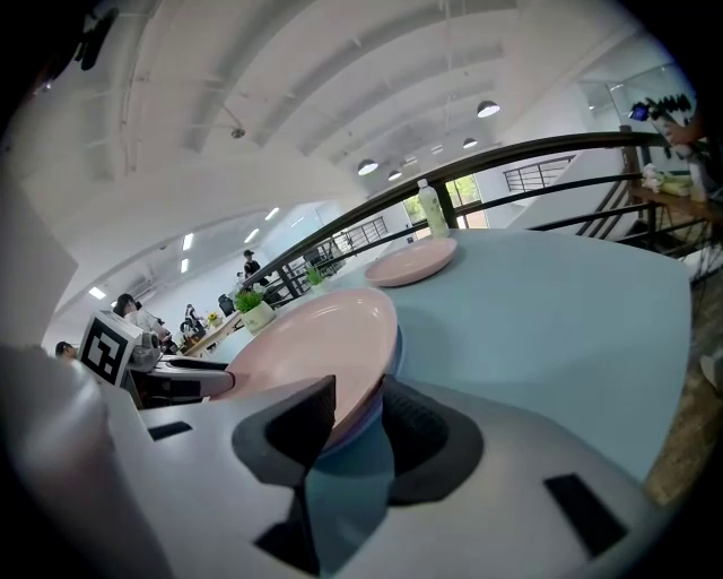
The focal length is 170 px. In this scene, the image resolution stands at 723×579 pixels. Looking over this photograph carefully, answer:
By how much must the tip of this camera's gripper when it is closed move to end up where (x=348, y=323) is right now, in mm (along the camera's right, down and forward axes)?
(-8, -16, 96)

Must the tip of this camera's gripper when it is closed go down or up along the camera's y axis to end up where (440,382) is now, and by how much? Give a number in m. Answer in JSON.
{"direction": "down", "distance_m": 0.031}

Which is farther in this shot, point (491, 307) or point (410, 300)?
point (410, 300)

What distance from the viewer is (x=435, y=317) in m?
0.230

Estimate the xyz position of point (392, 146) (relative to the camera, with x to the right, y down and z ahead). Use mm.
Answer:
(1060, -4883, 4611)

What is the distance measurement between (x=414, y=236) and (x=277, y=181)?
6094 millimetres

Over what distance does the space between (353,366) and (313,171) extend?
18.197ft

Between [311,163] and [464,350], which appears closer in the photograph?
[464,350]

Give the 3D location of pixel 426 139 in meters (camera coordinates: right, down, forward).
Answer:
(2.170, -5.073, 4.313)

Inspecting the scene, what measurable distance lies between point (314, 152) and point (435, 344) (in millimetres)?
5658

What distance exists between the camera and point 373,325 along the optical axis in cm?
17.2

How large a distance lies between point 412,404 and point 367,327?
0.106m

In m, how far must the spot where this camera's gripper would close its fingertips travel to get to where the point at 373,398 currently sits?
0.023

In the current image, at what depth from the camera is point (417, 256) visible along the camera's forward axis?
0.480m

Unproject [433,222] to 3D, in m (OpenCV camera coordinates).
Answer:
(0.251, -0.246, 0.540)

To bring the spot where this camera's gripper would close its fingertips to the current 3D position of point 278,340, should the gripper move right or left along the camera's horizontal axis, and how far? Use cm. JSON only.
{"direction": "left", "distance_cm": 13.3}

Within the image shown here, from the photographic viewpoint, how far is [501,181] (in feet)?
15.593

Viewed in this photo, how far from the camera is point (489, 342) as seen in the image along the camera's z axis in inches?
6.00

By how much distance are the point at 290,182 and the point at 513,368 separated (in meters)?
4.747

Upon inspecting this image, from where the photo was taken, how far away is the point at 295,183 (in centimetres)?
365.4

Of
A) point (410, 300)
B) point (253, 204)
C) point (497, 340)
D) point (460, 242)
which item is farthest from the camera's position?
point (253, 204)

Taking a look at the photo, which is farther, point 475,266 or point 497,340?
point 475,266

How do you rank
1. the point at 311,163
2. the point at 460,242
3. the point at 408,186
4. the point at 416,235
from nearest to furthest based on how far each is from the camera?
the point at 460,242
the point at 408,186
the point at 311,163
the point at 416,235

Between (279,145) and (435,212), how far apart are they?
4646 millimetres

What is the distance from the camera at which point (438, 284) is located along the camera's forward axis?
0.998 ft

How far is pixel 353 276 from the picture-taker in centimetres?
63.6

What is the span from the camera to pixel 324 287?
1.852 ft
